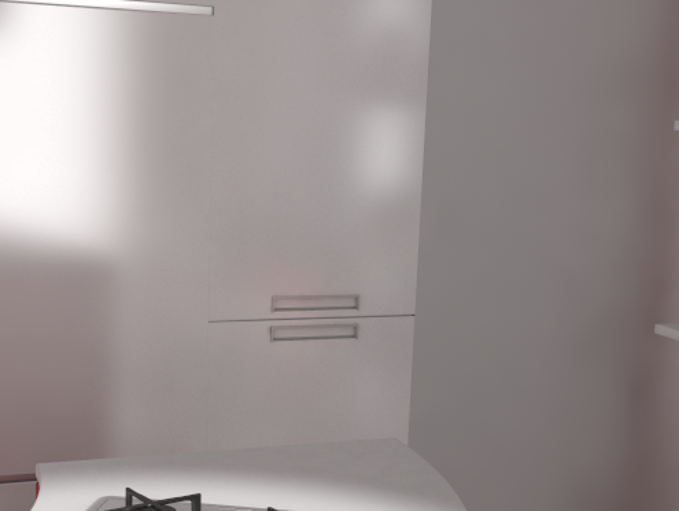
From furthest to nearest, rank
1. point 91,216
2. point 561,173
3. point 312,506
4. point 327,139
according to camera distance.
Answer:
point 561,173
point 327,139
point 91,216
point 312,506

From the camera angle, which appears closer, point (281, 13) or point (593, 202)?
point (281, 13)

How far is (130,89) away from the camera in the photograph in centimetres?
304

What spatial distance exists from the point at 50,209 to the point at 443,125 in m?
1.09

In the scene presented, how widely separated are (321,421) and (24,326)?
852 mm

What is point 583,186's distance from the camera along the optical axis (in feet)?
11.7

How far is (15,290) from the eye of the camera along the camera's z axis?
3.00 m

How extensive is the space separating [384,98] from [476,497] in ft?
3.96

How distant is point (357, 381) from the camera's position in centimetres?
338

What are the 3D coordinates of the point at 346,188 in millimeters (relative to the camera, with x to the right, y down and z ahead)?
(19, -177, 3288)

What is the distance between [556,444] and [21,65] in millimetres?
1884

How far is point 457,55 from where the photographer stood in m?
3.36

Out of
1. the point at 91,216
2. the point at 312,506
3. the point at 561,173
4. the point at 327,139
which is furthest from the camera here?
the point at 561,173

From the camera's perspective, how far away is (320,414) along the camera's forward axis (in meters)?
3.35

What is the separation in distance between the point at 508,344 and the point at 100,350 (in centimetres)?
119

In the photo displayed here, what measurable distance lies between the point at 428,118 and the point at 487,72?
218 mm

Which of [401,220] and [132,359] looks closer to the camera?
[132,359]

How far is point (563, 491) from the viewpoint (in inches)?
145

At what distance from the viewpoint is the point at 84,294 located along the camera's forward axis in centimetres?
306

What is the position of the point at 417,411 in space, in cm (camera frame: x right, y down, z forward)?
(22, 45, 346)

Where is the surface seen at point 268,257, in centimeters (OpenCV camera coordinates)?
(-19, 1, 323)

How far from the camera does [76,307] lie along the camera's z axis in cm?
306

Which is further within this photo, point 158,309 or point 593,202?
point 593,202
